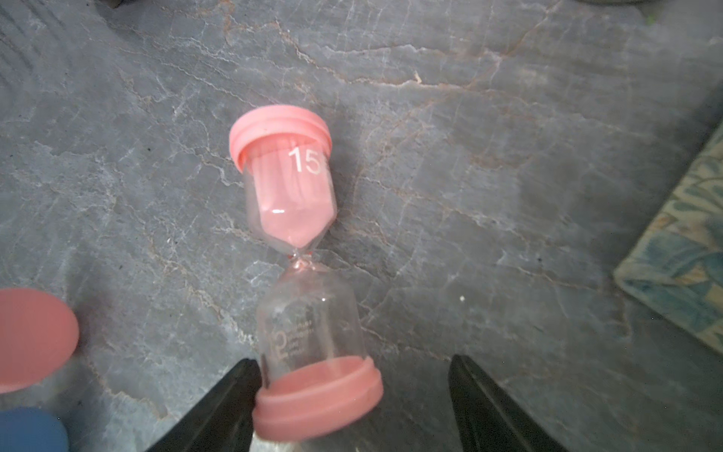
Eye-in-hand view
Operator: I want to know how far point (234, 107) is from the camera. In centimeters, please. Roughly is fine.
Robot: It's roughly 15 centimeters from the lens.
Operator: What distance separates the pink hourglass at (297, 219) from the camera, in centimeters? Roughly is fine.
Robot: Depth: 10 centimeters.
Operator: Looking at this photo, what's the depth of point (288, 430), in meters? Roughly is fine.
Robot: The camera is 0.07 meters from point (288, 430).
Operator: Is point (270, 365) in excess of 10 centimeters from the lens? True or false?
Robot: False
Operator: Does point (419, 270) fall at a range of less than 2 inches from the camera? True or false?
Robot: False
